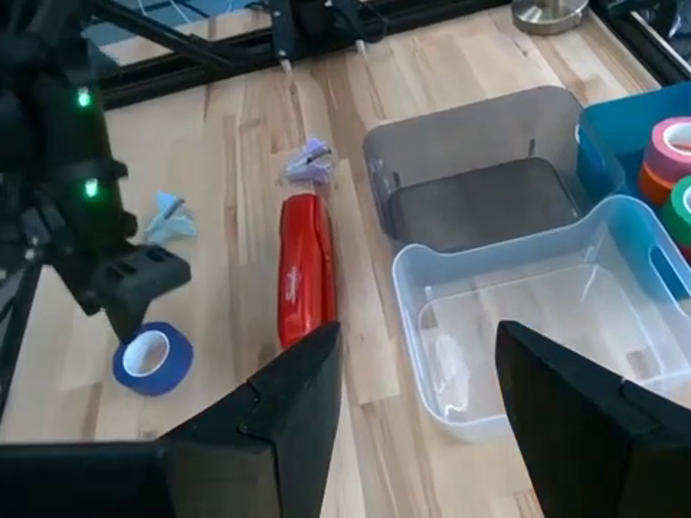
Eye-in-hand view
Question: Which of the two gets the smaller horizontal pixel coordinate, the blue roll at (153, 359) or the pink tape roll at (687, 150)?
Answer: the blue roll

Question: Suppose the blue roll at (153, 359) is dragged straight away from the pink tape roll at (687, 150). Which way does it move in the camera's view, left or right?
Answer: left

